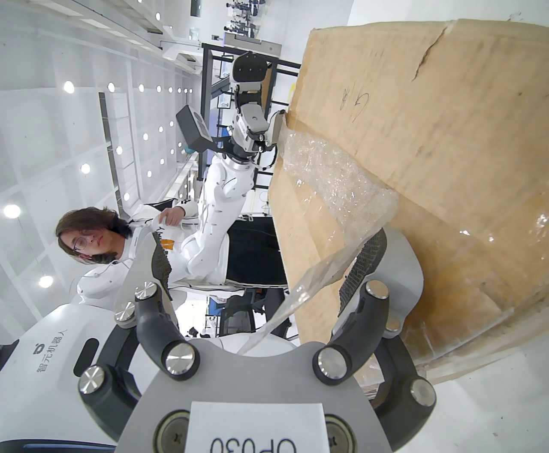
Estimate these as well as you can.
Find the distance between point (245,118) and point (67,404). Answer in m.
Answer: Approx. 0.520 metres.
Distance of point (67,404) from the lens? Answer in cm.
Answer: Approx. 27.7 centimetres.
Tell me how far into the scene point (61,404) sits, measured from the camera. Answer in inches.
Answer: Approx. 10.7 inches.
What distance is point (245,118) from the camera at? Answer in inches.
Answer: Approx. 12.8 inches.
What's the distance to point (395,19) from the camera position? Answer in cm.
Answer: Approx. 29.1 centimetres.
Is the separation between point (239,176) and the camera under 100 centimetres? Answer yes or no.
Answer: Yes.
